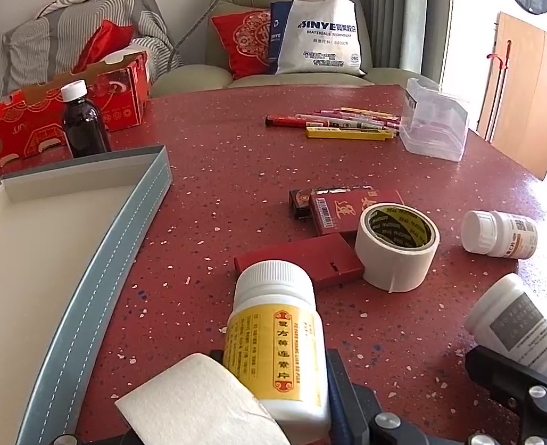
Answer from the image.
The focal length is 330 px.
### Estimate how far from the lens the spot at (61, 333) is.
10.9 centimeters

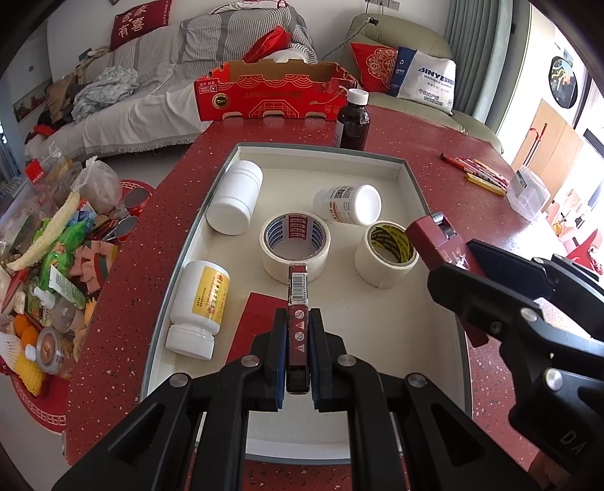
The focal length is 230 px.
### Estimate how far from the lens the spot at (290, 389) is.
8.4 centimeters

